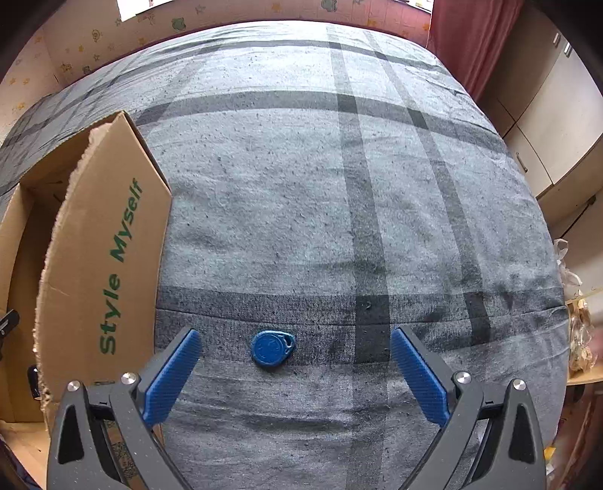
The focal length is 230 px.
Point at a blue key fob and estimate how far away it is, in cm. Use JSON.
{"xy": [271, 347], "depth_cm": 16.0}
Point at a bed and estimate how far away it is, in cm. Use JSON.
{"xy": [301, 188], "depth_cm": 21.4}
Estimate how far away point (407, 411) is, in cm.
14.2
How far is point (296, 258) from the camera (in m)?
0.189
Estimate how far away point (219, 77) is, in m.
0.300
